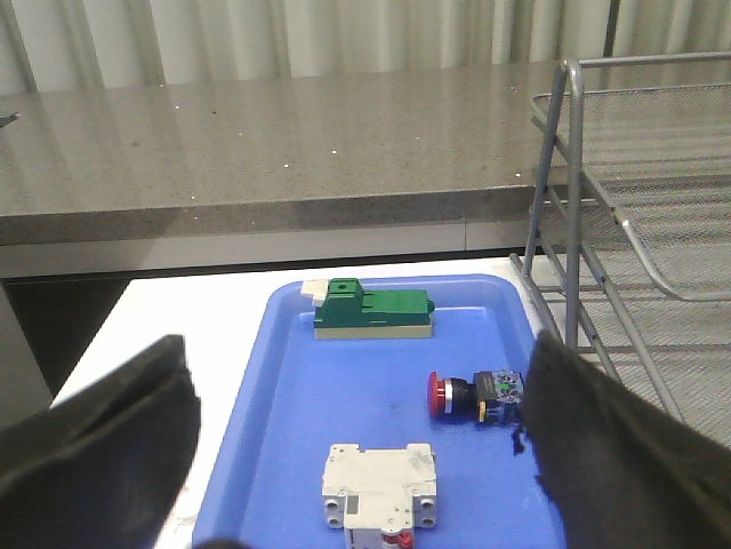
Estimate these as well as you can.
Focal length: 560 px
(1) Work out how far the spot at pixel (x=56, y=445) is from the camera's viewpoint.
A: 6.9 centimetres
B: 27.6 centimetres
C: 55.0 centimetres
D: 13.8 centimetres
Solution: A: 6.9 centimetres
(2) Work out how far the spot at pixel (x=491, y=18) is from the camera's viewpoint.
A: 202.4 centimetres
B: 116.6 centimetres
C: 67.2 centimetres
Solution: B: 116.6 centimetres
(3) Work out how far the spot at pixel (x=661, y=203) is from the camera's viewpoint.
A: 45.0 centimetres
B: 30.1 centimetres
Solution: A: 45.0 centimetres
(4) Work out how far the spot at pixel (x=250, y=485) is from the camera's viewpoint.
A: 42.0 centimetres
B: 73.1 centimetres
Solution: A: 42.0 centimetres
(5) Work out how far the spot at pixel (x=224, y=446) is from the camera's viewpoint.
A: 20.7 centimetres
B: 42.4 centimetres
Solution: B: 42.4 centimetres
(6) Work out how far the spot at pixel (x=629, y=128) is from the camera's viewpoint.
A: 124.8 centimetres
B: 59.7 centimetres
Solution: B: 59.7 centimetres
